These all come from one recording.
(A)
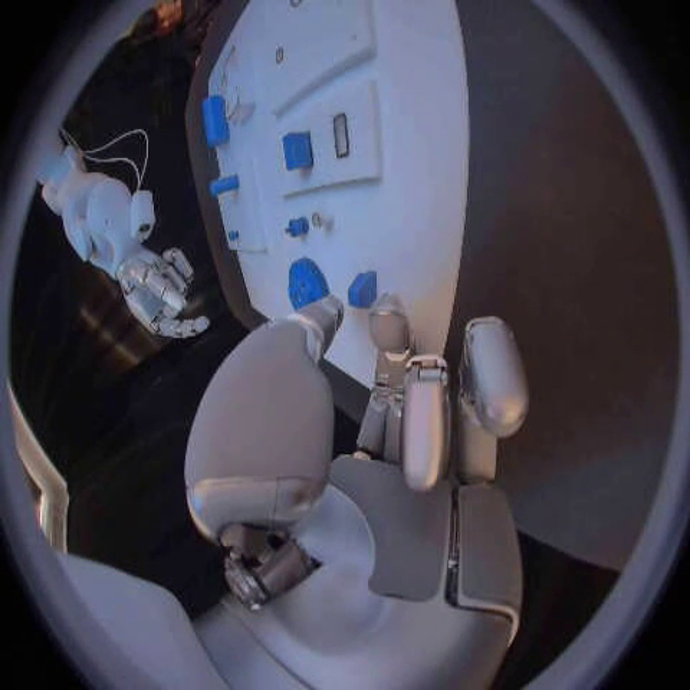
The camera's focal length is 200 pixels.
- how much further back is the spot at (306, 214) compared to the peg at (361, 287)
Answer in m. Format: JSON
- {"estimate_m": 0.031}
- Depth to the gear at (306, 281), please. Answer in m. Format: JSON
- {"estimate_m": 0.184}
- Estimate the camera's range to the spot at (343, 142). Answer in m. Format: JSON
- {"estimate_m": 0.101}
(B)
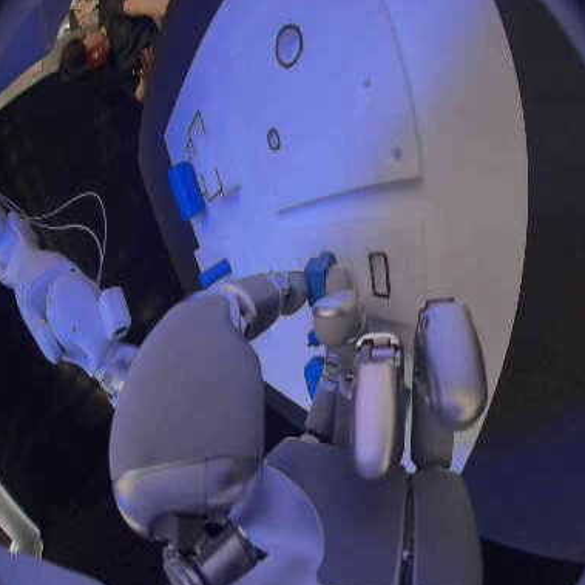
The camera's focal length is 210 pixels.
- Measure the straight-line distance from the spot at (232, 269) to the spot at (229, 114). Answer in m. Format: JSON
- {"estimate_m": 0.144}
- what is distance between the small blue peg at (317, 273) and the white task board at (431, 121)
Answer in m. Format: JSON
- {"estimate_m": 0.092}
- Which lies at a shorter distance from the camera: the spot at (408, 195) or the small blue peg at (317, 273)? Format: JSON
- {"estimate": "spot at (408, 195)"}
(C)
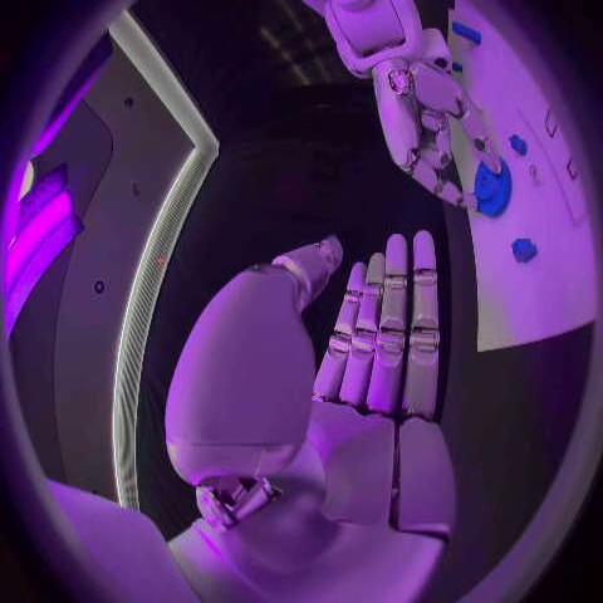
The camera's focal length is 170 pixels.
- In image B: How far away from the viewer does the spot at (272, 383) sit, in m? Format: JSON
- {"estimate_m": 0.345}
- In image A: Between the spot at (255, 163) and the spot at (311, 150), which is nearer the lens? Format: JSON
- {"estimate": "spot at (311, 150)"}
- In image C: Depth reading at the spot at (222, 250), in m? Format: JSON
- {"estimate_m": 0.928}
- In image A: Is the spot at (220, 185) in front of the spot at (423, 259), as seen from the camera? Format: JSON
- {"estimate": false}
